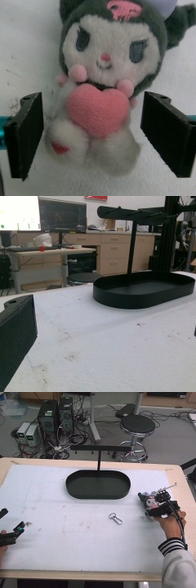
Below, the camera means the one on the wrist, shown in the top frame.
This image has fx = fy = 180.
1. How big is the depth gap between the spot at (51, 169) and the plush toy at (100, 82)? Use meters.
The spot at (51, 169) is farther by 0.029 m.
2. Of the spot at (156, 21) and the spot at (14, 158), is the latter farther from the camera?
No.
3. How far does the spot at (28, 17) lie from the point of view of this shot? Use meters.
Close to 0.138 m.
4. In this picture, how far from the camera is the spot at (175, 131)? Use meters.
That's 0.076 m.
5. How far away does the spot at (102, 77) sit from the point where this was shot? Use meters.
The camera is 0.092 m from the spot at (102, 77).
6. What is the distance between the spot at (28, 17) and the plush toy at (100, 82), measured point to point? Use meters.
Around 0.093 m, point to point.
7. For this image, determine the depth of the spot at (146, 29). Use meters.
About 0.090 m.
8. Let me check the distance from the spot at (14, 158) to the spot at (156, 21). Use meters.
roughly 0.091 m
